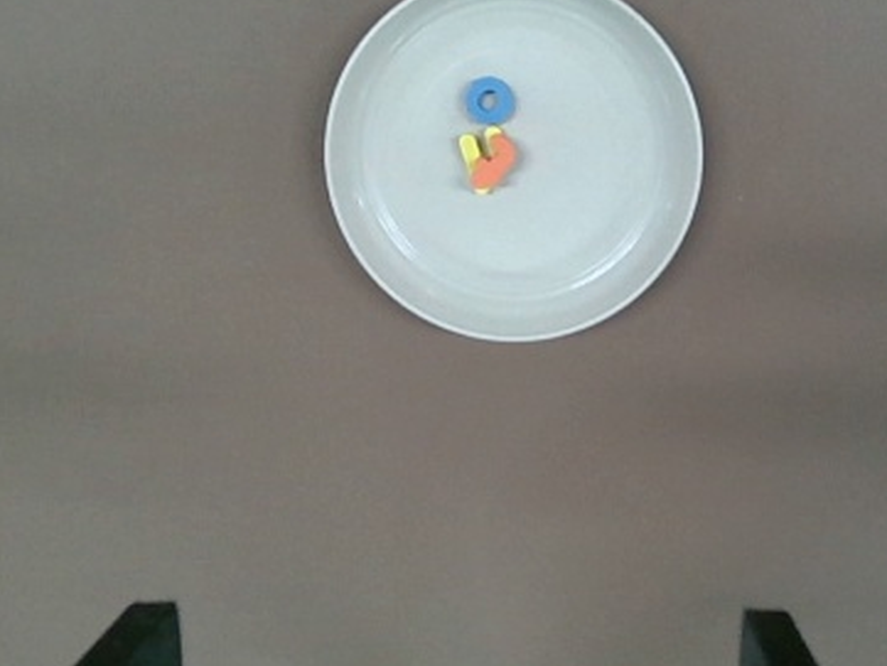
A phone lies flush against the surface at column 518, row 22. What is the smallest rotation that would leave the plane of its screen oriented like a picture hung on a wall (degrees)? 79°
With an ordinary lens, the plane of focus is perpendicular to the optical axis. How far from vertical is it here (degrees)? 69°
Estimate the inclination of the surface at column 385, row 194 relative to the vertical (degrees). 76°
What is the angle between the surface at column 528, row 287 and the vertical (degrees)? 72°
